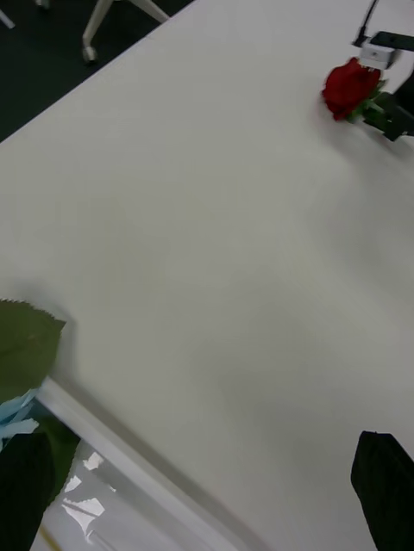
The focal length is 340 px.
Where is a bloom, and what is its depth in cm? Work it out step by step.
Pixel: (344, 89)
Endpoints: (333, 68), (362, 100)
Size in pixels = sqrt((362 - 333)^2 + (100 - 68)^2) = 43 px
Real size: about 6.4 cm
Distance = focal length * real size / size in pixels = 340 * 6.4 / 43 = 50.6 cm
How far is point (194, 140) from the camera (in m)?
0.475
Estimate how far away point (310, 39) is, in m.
0.575
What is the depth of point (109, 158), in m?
0.450
